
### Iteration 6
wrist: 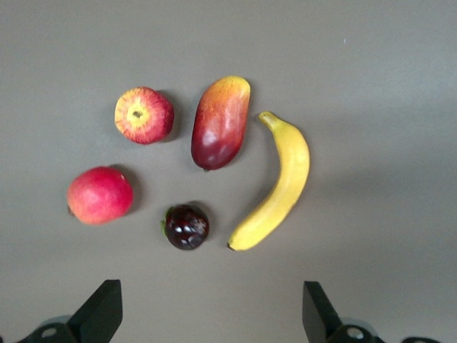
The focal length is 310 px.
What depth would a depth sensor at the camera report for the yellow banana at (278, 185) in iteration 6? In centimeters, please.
40
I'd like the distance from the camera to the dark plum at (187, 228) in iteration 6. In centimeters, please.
39

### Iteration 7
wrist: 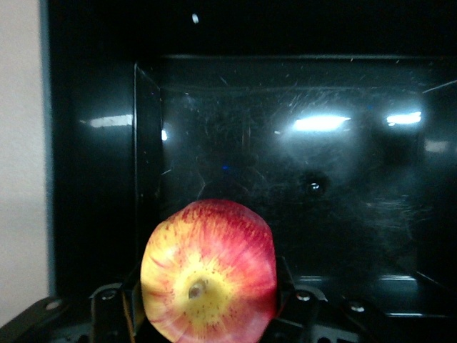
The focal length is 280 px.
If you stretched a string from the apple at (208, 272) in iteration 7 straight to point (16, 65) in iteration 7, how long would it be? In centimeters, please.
24

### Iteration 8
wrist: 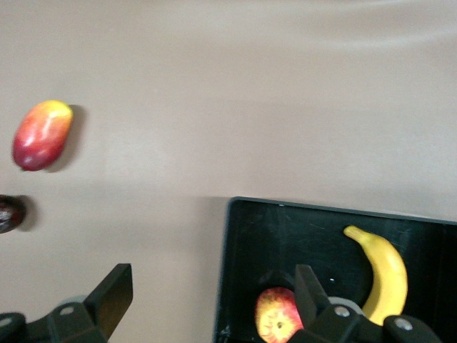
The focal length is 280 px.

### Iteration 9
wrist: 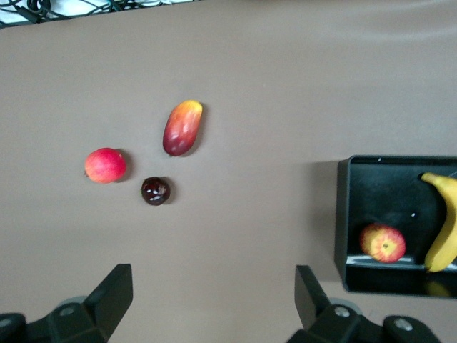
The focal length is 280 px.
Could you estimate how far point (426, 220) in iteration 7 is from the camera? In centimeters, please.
23
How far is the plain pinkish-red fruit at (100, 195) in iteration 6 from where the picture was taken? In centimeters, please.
38
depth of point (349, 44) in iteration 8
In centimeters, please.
41
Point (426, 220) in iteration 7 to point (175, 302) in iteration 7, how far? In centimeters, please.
22
